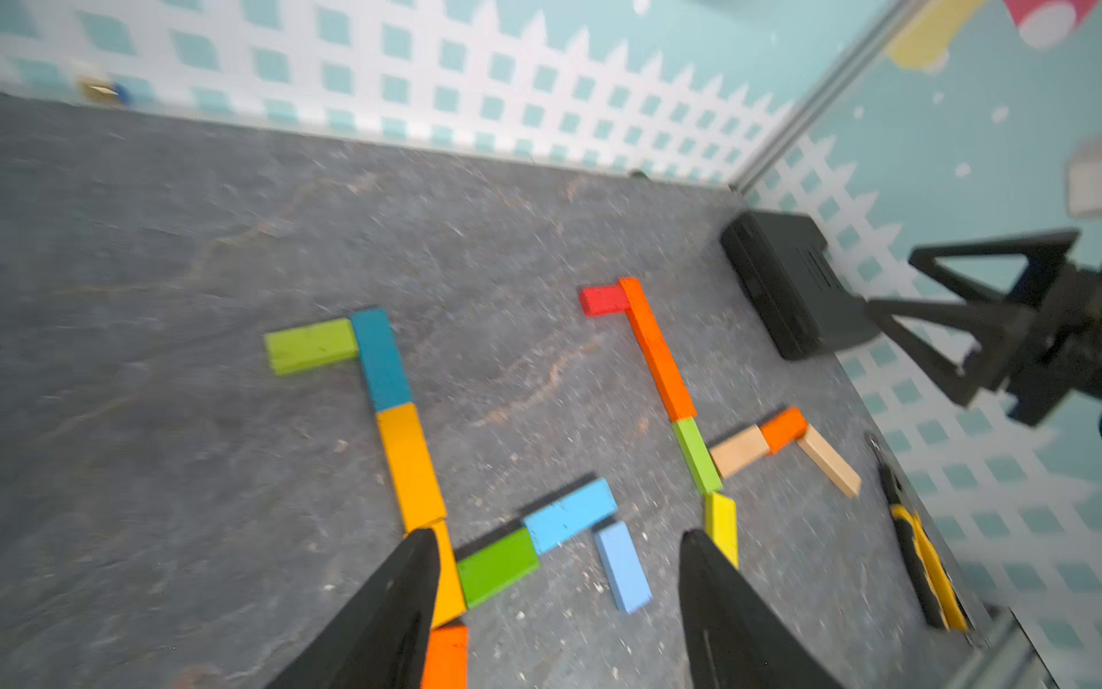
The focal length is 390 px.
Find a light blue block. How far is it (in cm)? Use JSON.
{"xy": [557, 522], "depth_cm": 32.5}
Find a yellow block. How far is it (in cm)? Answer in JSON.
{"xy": [399, 424], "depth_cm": 31.3}
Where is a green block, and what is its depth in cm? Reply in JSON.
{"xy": [499, 565], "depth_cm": 29.4}
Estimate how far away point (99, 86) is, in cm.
36.2
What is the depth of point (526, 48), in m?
0.461
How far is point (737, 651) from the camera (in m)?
0.068
